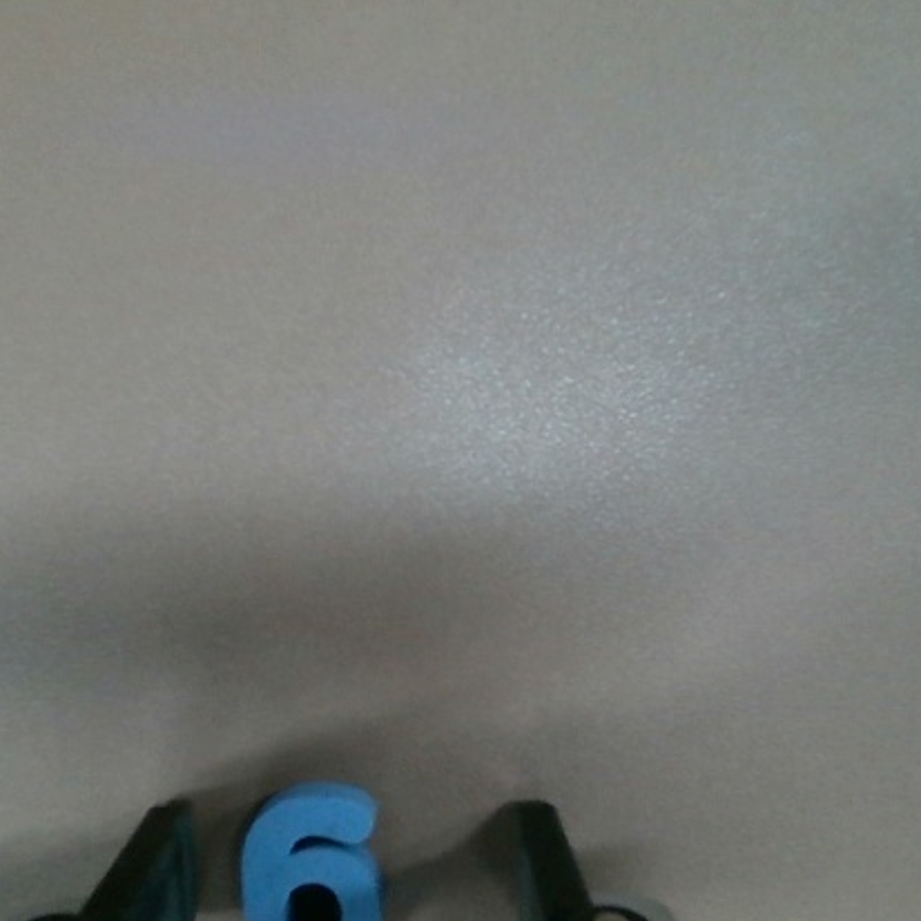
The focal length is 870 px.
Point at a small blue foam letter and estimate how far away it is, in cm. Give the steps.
Pixel: (308, 866)
Edges: (241, 886), (380, 880)
Size in the image = √((380 − 241)² + (886 − 880)²) = 139 px
True size ≈ 2.3 cm
Distance = focal length × true size ÷ size in the image = 870 × 2.3 ÷ 139 = 14.4 cm
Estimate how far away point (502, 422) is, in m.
0.145
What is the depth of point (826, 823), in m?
0.147
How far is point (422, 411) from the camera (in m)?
0.146
